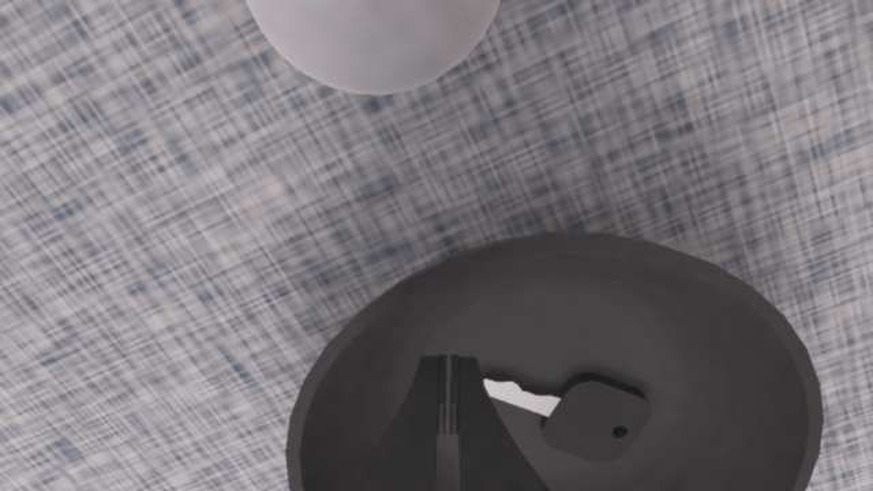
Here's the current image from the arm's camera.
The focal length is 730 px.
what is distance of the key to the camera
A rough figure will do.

18 centimetres

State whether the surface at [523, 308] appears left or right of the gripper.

right

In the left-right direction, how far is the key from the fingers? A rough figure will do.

3 centimetres to the right

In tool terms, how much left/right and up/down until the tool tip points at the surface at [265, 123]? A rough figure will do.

4 centimetres to the left, 4 centimetres up

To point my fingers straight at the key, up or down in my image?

down

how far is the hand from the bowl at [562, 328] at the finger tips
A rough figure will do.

4 centimetres

